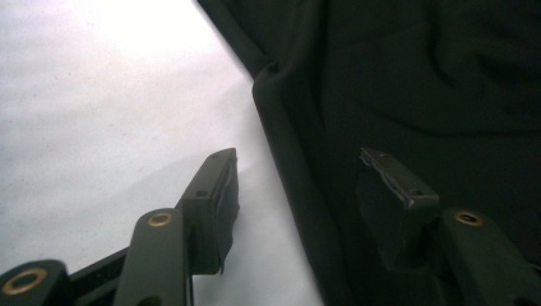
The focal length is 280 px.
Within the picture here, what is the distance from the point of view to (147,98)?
128 mm

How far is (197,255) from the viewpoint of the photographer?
0.066m

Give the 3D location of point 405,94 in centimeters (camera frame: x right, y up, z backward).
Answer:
(7.3, 3.2, -15.1)

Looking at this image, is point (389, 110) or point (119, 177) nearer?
point (119, 177)

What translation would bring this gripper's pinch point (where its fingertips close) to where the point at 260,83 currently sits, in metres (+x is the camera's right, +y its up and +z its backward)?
(-0.014, 0.038, -0.006)

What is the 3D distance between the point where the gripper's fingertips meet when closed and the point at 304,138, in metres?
0.014

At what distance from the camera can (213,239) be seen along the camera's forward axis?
0.216 ft

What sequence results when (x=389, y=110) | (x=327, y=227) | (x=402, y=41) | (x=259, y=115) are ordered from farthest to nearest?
(x=402, y=41), (x=389, y=110), (x=259, y=115), (x=327, y=227)

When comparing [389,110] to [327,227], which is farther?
[389,110]

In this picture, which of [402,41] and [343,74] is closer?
[343,74]

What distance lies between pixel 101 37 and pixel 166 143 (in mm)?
71

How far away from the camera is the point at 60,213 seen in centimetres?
10.3

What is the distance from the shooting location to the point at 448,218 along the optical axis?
6.7cm

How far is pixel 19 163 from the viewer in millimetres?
108

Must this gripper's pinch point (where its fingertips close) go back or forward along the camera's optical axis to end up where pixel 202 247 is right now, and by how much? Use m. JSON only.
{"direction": "back", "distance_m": 0.047}

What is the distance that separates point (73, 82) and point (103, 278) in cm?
10.6

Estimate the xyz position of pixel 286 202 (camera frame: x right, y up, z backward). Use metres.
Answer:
(0.006, -0.018, -0.104)

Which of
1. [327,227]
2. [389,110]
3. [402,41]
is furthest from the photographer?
[402,41]

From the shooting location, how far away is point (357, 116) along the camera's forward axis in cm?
13.5

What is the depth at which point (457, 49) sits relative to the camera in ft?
0.576

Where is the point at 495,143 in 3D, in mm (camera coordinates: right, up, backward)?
(123, 5, -151)

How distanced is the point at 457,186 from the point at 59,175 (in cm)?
17.2

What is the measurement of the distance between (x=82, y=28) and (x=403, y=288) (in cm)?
18.5

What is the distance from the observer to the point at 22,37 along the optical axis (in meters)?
0.133

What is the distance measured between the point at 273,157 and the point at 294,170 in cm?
1.2

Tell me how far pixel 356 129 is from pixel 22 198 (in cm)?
13.8

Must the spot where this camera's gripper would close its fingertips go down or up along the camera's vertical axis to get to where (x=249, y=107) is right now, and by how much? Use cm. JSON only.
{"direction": "up", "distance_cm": 2.9}
